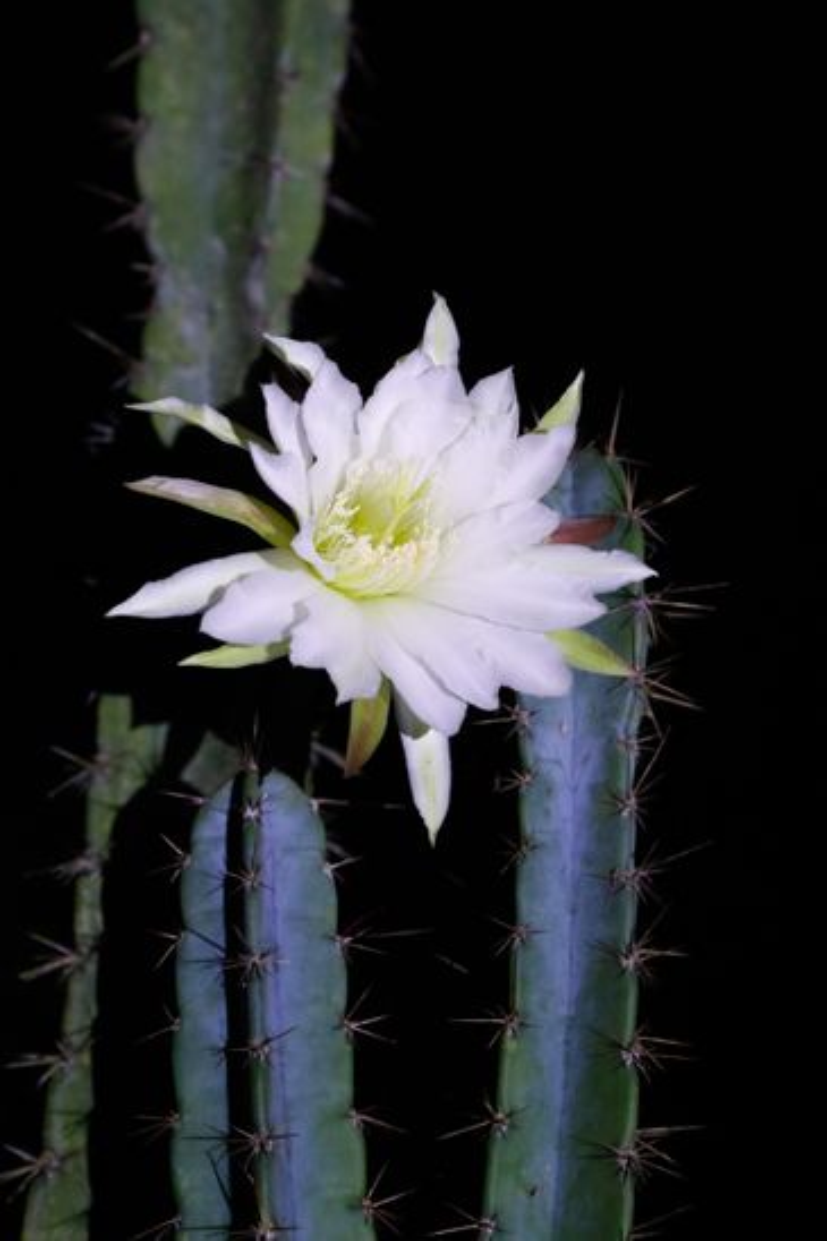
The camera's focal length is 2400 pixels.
Operator: dist the cactus arm seen at (80,990) to the cactus flower seen at (397,549) (centimeters)? Tell me briefly.
Robot: Straight line: 21 cm.
Operator: How far is the cactus arm seen at (80,990) from where the picture was taken (centimeters)? Answer in a sentence.
Robot: That's 83 cm.
Operator: how far apart the white petal seen at (517,594) and the flower center seen at (379,531)
I need it in centimeters. Answer in a sentence.
Robot: They're about 5 cm apart.
Operator: The white petal seen at (517,594) is how far from the camera (centimeters)? Tell me briefly.
Robot: Depth: 72 cm.
Operator: camera to the green sepal seen at (220,506) distance pls
I need it in centimeters. Tell me briefly.
Robot: About 73 cm from the camera.
Operator: Please report the distance between the lens and the flower center. I need it in centimeters. Answer in a sentence.
Robot: It's about 75 cm away.
